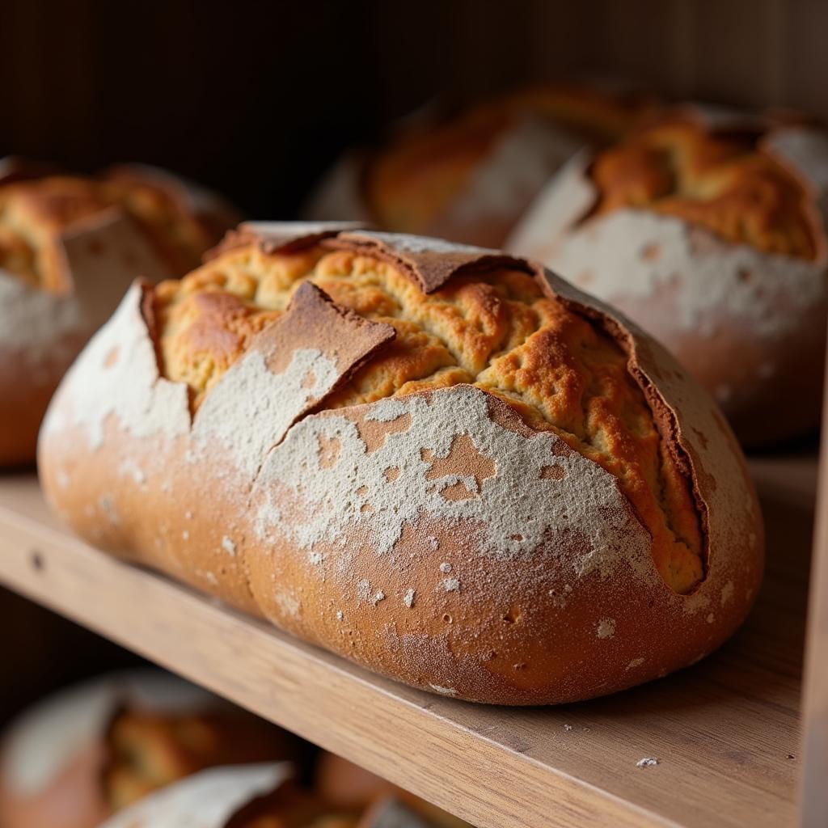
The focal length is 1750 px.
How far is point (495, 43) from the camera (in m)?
1.17
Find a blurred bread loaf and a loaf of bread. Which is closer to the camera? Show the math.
Blurred bread loaf: pixel (474, 163), depth: about 99.9 cm
Loaf of bread: pixel (411, 462), depth: about 57.7 cm
Compare the depths: 57.7 < 99.9
Closer to the camera: loaf of bread
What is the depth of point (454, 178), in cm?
99.5
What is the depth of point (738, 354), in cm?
78.1
